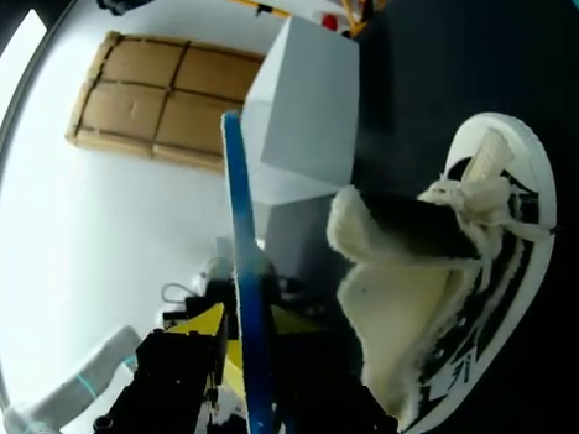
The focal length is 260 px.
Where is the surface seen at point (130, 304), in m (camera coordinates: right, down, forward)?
(-0.925, 0.535, 1.288)

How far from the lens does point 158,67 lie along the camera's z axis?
1.25 metres

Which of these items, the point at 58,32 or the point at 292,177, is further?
the point at 58,32

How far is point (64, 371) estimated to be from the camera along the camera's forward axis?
1054 millimetres

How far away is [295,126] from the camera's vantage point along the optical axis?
0.35m

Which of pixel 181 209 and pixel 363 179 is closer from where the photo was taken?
pixel 363 179

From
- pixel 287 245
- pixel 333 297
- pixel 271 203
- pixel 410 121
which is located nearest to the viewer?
pixel 410 121

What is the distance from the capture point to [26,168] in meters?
1.03

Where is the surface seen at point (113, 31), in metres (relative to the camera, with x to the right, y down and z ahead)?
(-1.117, -1.271, 1.125)

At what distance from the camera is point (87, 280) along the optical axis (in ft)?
3.91

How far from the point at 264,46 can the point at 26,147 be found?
1.82 m

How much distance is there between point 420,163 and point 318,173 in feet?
0.49

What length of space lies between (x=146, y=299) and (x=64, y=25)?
7.500ft

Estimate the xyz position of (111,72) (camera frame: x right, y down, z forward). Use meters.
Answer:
(-1.040, -0.899, 1.143)

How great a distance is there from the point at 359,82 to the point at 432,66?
0.568 feet

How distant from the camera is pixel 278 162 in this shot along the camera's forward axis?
34.3 centimetres

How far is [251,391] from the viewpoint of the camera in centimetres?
7.8

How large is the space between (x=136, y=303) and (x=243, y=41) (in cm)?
187.0

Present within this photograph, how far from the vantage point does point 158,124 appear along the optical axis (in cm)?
125.5

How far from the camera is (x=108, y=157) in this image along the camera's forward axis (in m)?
1.25

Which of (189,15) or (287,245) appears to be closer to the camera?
(287,245)

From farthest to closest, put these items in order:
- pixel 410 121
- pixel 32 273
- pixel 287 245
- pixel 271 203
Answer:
pixel 32 273
pixel 271 203
pixel 287 245
pixel 410 121

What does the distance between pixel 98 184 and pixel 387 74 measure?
1.55 m
